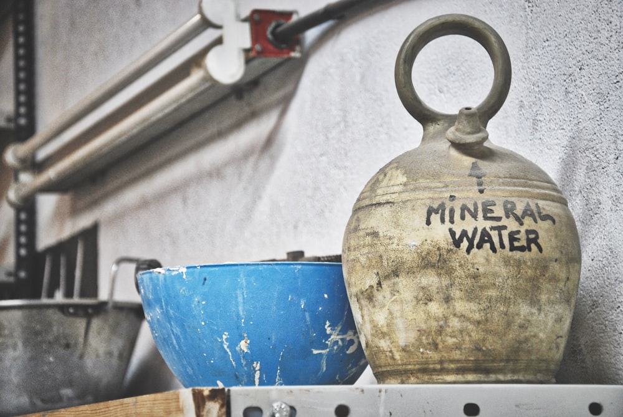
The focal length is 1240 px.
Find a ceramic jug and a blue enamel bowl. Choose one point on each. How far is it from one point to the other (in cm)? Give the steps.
Ceramic jug: at (461, 246), depth ~ 111.3 cm
Blue enamel bowl: at (254, 323), depth ~ 127.5 cm
Difference across the image ~ 21.1 cm
Depth difference = 127.5 - 111.3 = 16.2 cm
Total distance = sqrt(difference across the image**2 + depth difference**2) = sqrt(21.1**2 + 16.2**2) = 26.6 cm
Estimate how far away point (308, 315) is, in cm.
129.2
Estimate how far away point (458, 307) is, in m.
1.11
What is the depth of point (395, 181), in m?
1.17
